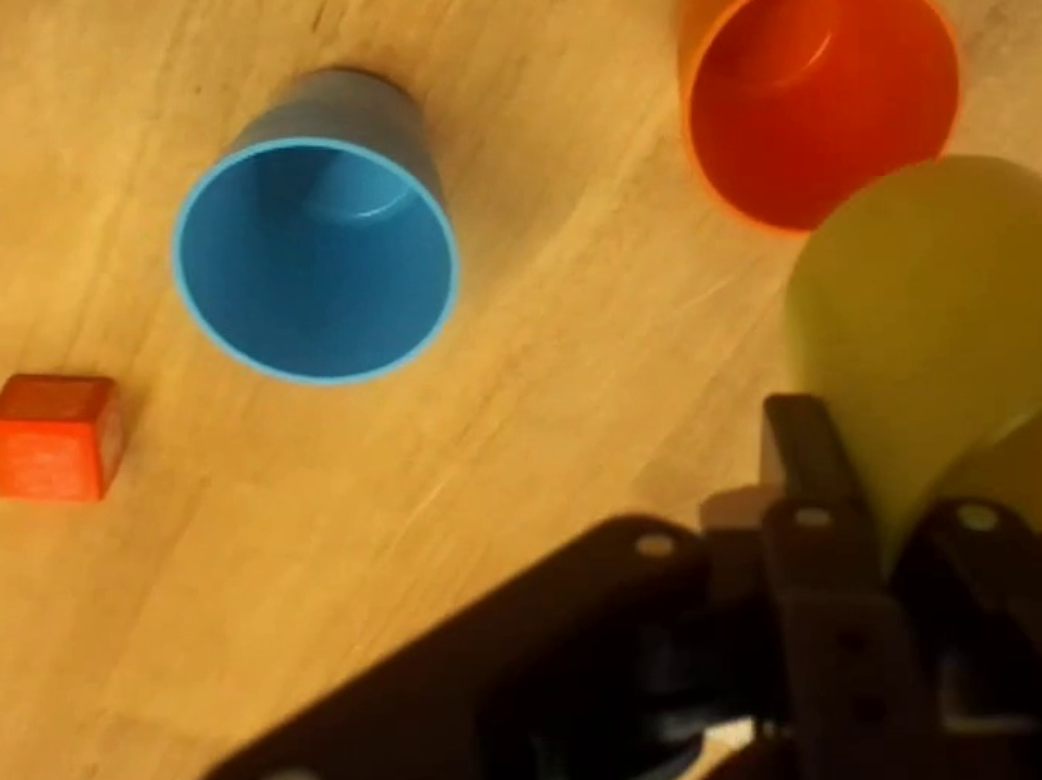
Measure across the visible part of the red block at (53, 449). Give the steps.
Actual size ≈ 4.7 cm
Opposite edges: (53, 375), (53, 503)
Apparent size = 503 - 375 = 128 px
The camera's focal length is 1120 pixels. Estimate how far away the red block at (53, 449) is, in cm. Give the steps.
Distance from the camera = focal length * actual size / apparent size = 1120 * 4.7 / 128 = 41.1 cm
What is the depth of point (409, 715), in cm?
9.4
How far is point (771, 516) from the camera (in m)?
0.128
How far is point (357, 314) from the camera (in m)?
0.348
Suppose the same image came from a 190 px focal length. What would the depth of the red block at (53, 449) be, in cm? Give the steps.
Distance from the camera = focal length * actual size / apparent size = 190 * 4.7 / 128 = 7.0 cm
